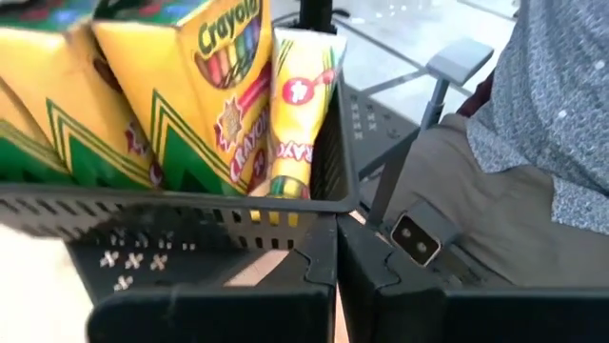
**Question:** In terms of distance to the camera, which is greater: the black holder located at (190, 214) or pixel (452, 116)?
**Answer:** Pixel (452, 116)

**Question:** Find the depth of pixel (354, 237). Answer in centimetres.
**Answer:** 8.2 cm

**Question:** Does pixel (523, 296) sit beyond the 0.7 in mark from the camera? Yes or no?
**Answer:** Yes

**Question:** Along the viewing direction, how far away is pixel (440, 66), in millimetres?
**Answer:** 716 mm

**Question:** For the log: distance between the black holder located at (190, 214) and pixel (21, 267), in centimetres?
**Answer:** 25.9 cm

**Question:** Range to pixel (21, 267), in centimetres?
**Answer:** 26.8 cm

